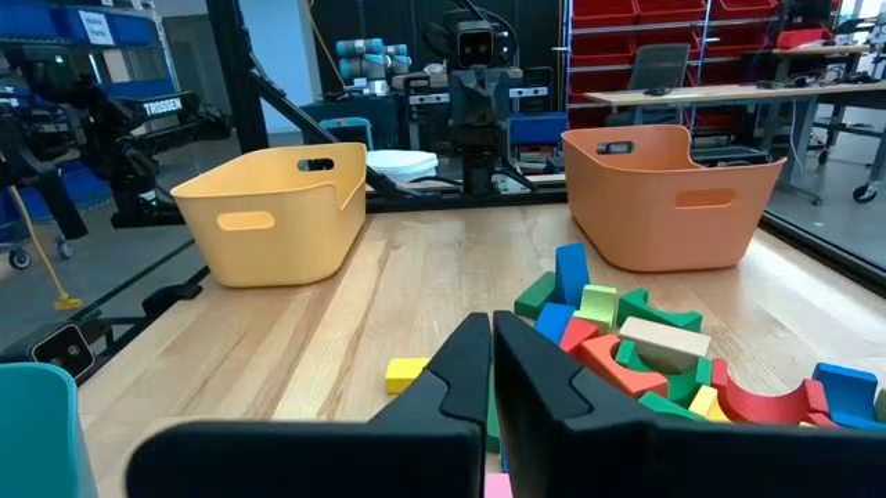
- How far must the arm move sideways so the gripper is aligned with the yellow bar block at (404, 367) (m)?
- About 0.043 m left.
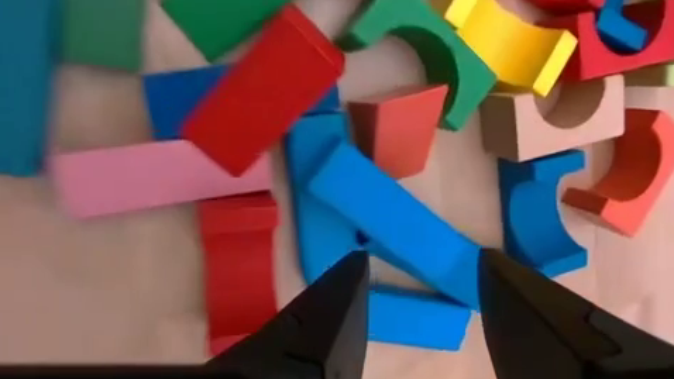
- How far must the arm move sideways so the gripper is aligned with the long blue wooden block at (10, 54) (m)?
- About 0.133 m left.
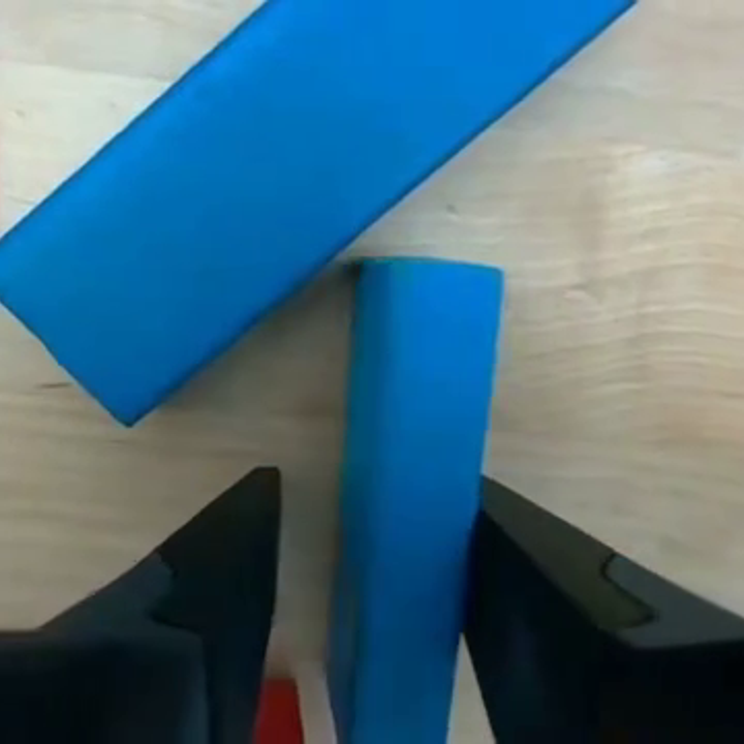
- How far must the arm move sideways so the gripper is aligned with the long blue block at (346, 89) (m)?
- About 0.004 m left.
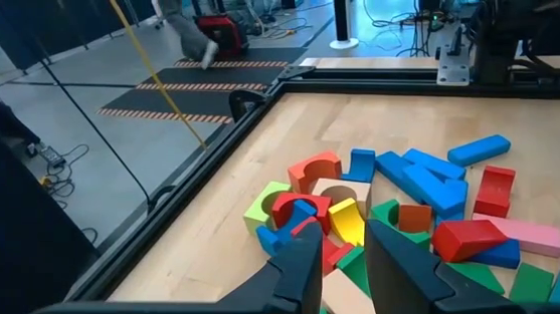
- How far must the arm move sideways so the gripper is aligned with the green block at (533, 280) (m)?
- About 0.169 m right.
